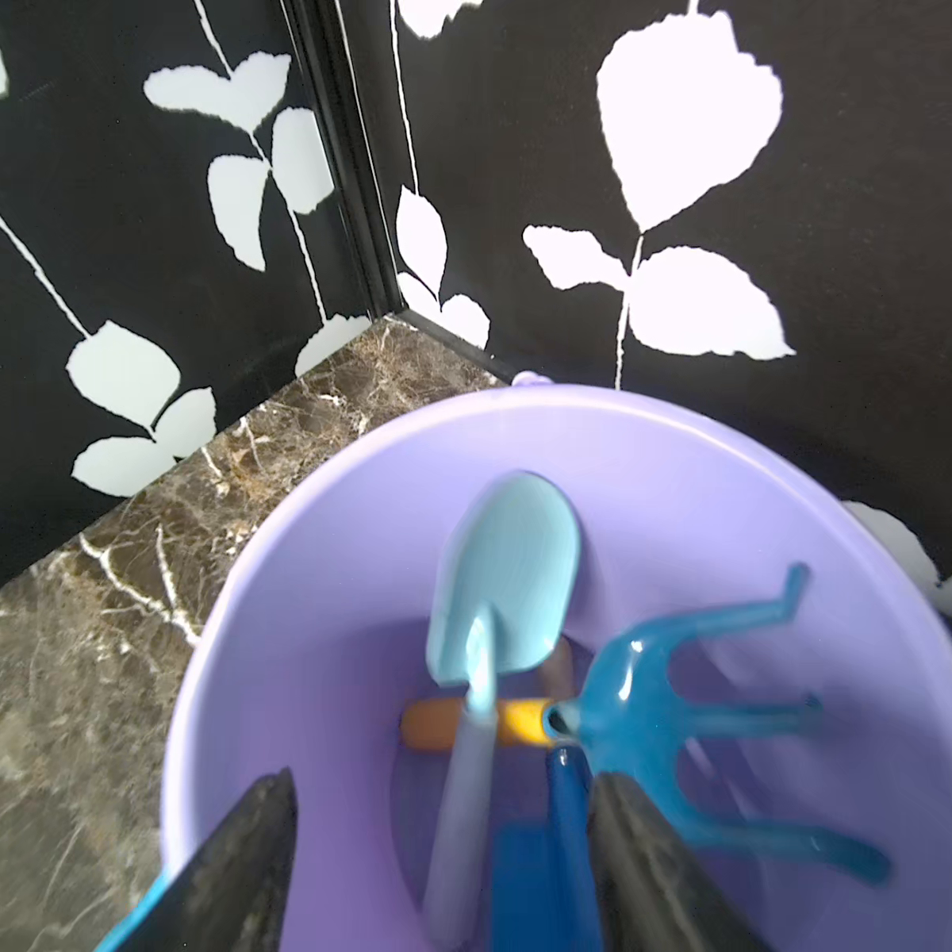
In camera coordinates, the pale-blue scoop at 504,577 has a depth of 23.7 cm.
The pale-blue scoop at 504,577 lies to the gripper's right.
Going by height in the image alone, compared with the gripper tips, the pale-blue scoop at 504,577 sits higher.
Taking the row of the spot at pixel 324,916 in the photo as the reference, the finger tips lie above it.
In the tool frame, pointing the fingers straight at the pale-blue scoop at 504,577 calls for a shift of 2.9 cm right and 5.0 cm down.
